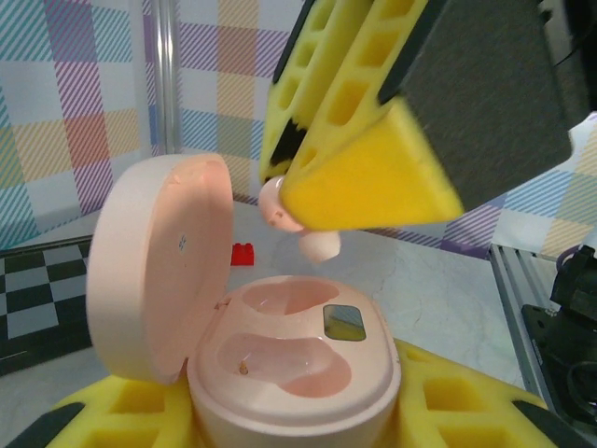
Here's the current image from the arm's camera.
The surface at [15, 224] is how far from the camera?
About 56.9 centimetres
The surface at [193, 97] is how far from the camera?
About 82.1 centimetres
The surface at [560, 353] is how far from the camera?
About 41.8 centimetres
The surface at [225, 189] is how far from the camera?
About 9.2 centimetres
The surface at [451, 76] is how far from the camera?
About 6.5 centimetres
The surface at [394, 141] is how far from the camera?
About 6.7 centimetres
